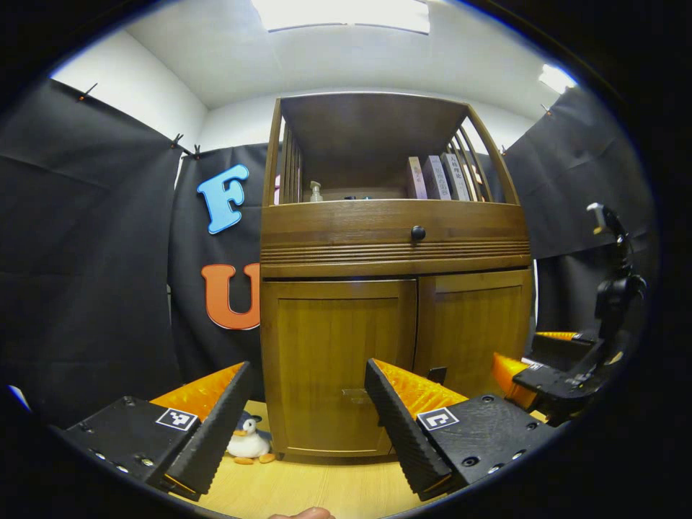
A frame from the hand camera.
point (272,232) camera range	15.6 inches
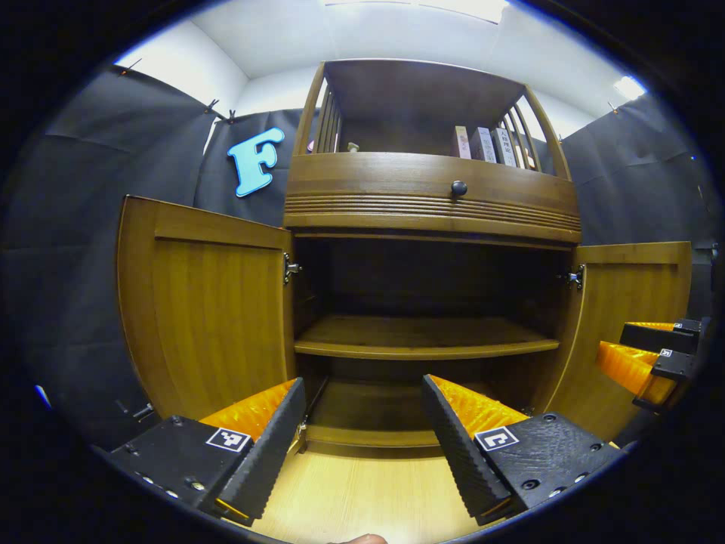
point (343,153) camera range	14.2 inches
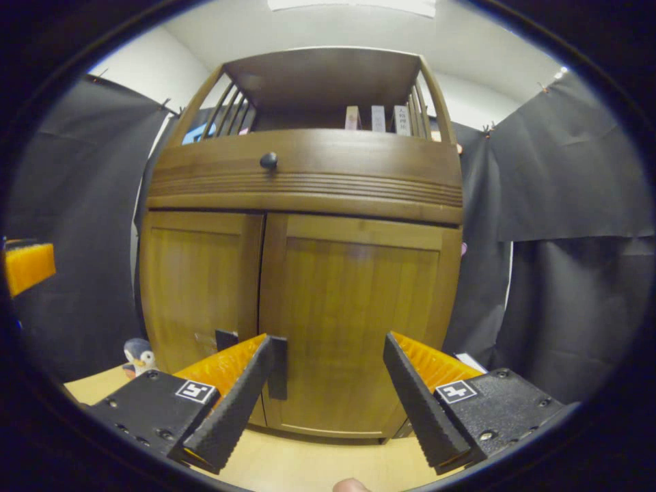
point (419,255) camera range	11.1 inches
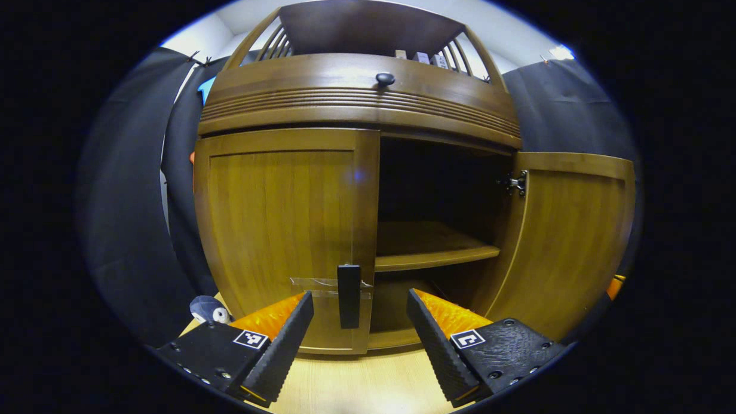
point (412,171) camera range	22.3 inches
